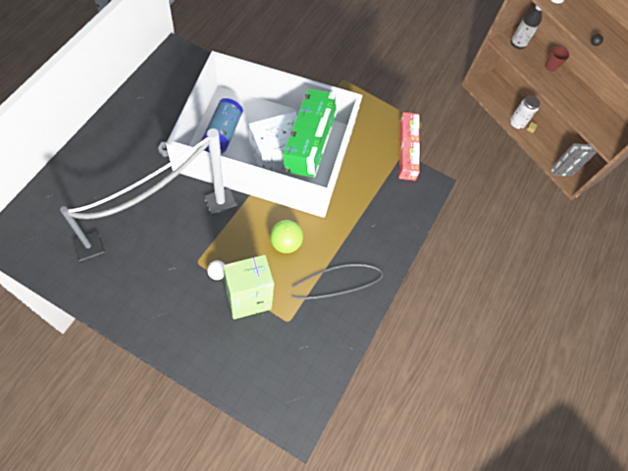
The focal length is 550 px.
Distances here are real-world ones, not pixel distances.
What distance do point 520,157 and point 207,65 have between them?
61.80 inches

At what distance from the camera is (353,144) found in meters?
1.470

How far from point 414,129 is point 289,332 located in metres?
0.634

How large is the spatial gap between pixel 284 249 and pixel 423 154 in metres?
1.286

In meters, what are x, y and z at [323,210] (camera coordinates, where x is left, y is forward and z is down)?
(-0.023, 1.342, -0.061)

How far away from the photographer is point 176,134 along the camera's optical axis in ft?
4.232

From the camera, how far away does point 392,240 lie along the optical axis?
1363mm

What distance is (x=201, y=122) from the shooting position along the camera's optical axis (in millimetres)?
1448

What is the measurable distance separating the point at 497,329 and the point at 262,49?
1.592 m

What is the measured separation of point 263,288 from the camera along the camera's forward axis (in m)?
1.112

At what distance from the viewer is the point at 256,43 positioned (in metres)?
2.546

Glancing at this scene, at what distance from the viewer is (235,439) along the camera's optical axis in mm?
1824

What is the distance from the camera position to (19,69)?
2.355 meters

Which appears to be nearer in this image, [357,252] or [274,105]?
[357,252]

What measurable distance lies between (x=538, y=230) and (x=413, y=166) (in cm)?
110.4

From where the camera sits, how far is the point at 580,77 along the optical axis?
7.384 ft

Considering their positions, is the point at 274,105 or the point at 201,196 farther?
the point at 274,105

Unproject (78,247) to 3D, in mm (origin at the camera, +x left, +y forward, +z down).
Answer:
(544, 1257, 28)

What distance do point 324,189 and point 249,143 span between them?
285 mm

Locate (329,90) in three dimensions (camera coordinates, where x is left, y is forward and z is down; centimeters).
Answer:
(-3.8, 139.4, -36.7)
